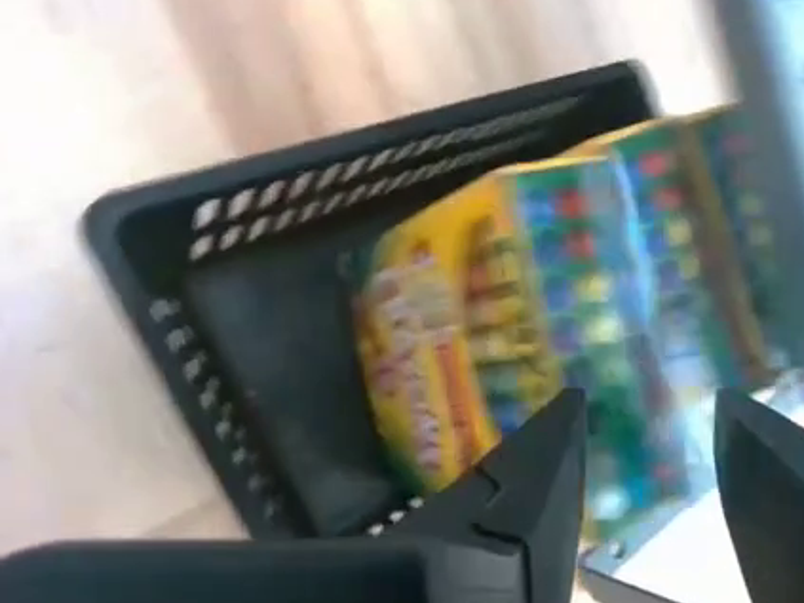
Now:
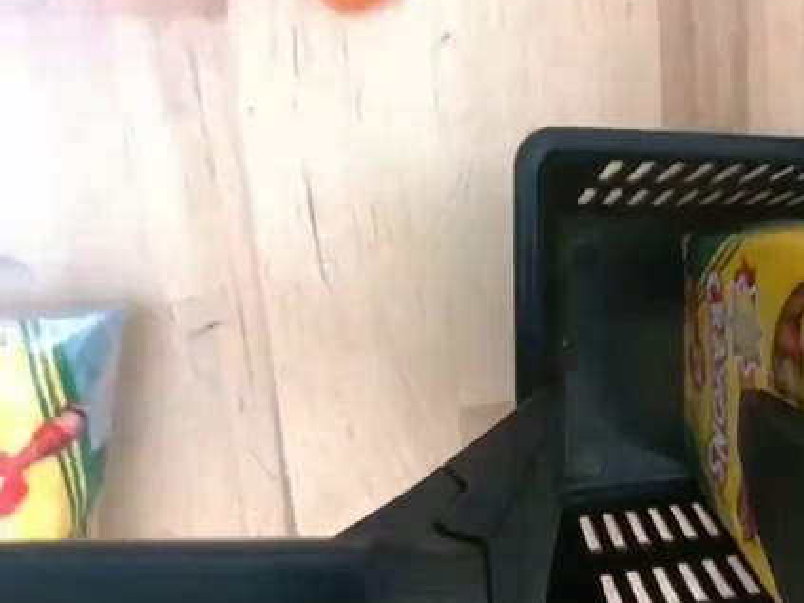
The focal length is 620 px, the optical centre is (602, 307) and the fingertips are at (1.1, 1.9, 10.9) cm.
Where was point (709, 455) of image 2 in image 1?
[416, 450]
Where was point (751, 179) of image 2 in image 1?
[357, 173]
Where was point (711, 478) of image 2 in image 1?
[424, 470]
